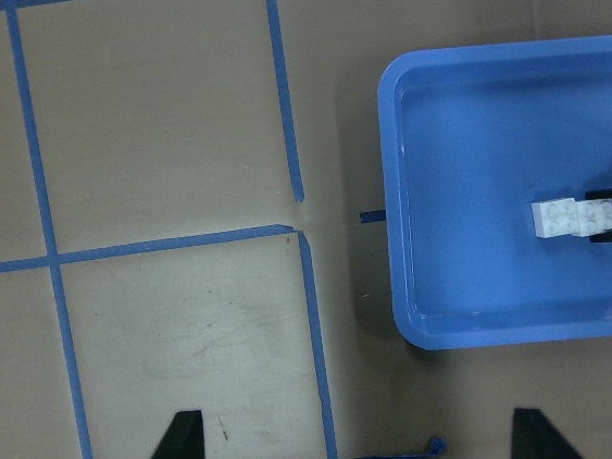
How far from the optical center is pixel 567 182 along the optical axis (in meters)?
0.47

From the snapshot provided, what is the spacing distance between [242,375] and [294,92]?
27.6cm

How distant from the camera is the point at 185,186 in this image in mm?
482

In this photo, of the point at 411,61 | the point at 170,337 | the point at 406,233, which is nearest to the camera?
the point at 411,61

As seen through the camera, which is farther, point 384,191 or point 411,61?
point 384,191

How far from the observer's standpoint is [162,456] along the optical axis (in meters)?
0.12

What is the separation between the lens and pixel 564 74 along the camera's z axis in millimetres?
458

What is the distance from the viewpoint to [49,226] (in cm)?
48.9

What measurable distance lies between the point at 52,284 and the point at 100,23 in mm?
251

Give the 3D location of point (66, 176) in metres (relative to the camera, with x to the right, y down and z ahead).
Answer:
(-0.227, -0.050, 0.485)

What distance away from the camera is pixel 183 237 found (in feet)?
1.59

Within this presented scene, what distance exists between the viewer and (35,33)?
0.48 meters

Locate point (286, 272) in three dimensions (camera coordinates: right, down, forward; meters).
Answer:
(-0.019, 0.041, 0.484)

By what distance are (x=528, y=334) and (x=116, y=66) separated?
45.2cm

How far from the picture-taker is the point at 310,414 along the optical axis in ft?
1.62

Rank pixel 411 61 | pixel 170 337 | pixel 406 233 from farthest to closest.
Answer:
1. pixel 170 337
2. pixel 406 233
3. pixel 411 61

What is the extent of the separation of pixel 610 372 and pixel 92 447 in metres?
0.51

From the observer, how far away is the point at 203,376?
0.49 meters

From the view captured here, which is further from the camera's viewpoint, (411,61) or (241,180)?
(241,180)

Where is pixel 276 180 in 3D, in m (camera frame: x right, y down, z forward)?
(-0.028, -0.047, 0.478)

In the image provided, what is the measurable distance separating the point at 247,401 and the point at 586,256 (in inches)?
14.03

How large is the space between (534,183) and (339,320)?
226mm
